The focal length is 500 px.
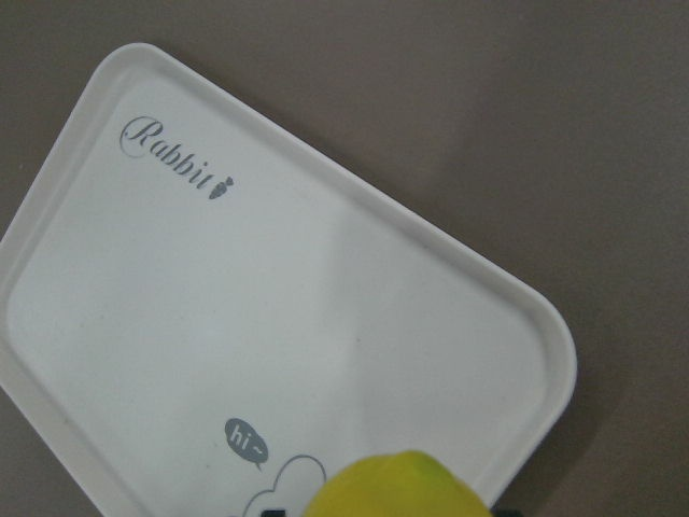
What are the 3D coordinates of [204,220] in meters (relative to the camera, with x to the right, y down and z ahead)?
(-0.078, -0.020, 0.273)

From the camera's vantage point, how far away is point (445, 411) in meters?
0.217

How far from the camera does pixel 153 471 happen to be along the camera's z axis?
26.9 centimetres

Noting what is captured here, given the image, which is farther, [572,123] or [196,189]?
[196,189]

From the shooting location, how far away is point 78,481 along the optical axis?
0.890 ft

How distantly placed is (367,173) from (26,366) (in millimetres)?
245

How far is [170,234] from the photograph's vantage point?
0.919ft

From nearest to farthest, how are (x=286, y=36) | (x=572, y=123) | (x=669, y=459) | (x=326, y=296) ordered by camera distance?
(x=669, y=459) → (x=572, y=123) → (x=326, y=296) → (x=286, y=36)

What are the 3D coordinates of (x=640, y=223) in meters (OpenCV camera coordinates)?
(0.118, -0.013, 0.199)

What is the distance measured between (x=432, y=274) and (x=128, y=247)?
178 mm

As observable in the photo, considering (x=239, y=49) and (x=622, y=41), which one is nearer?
(x=622, y=41)

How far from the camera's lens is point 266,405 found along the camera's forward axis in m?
0.249

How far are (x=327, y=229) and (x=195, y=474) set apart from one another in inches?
5.71

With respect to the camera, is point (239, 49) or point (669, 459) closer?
point (669, 459)

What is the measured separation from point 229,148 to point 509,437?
19.9cm

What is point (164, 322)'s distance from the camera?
0.276 metres

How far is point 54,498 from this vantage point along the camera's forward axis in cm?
29.3

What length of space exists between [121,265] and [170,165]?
0.215 feet

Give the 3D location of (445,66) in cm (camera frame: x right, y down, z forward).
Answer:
(4.7, -9.0, 23.4)

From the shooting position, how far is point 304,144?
24.6 cm

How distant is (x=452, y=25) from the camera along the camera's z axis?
23.5 cm

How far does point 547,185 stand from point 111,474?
27.2 cm

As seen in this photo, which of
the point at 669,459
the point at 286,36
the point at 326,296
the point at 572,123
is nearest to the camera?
the point at 669,459
